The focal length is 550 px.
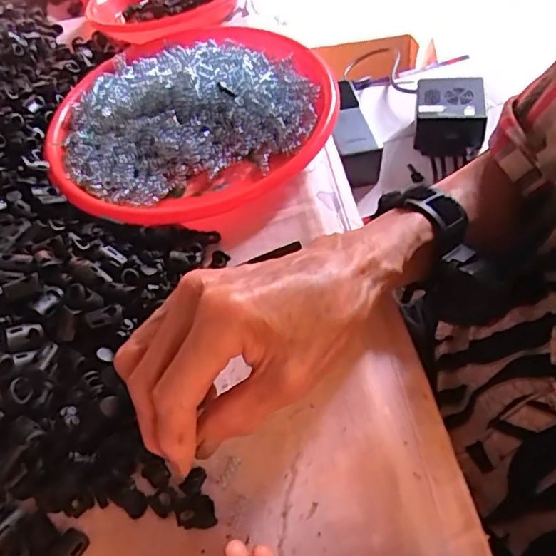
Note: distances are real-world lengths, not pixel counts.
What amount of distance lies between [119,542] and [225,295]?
14.4cm

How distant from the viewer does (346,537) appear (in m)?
0.259

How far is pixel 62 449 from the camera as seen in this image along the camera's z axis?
0.927 feet

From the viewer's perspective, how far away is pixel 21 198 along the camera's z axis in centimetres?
38.8

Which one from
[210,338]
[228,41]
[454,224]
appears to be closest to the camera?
[210,338]

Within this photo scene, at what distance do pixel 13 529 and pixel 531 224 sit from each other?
1.166ft

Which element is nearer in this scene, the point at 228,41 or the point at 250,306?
the point at 250,306

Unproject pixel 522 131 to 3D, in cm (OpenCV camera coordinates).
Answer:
(15.7, -9.4, 35.2)

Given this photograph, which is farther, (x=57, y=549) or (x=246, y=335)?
(x=57, y=549)

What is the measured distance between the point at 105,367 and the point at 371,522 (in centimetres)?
15.9

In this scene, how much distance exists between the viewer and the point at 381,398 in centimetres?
29.9

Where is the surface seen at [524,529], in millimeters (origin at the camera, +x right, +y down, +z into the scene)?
(160, 163, 356)

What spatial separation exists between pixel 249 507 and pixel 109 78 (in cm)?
37.4

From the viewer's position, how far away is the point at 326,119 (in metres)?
0.410

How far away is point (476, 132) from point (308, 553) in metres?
0.480

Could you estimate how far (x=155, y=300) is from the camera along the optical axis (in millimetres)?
329

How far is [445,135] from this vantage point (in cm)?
59.3

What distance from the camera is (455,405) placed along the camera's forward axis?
421 millimetres

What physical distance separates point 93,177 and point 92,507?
0.235m

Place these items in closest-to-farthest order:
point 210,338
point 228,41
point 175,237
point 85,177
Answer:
point 210,338 < point 175,237 < point 85,177 < point 228,41

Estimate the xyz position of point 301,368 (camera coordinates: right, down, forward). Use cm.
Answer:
(1.0, 4.0, 24.0)

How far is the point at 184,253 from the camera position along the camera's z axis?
357 millimetres

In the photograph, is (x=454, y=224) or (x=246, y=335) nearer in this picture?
(x=246, y=335)
